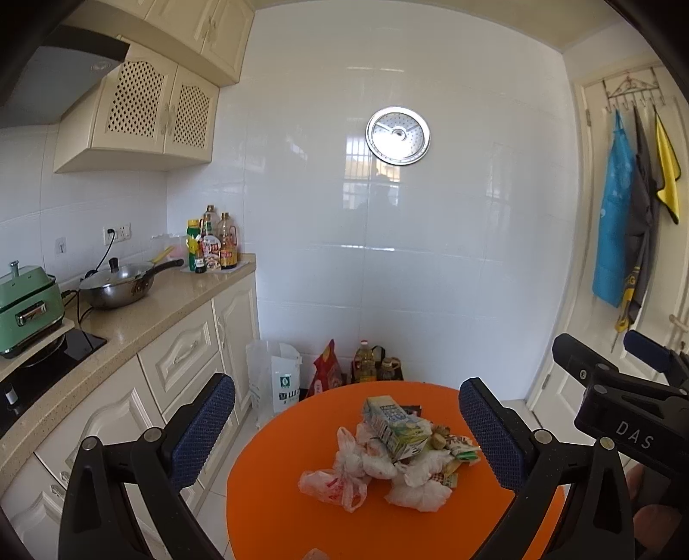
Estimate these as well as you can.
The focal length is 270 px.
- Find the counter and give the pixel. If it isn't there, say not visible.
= (142, 315)
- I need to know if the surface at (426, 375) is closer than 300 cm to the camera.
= yep
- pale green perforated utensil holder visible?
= nope
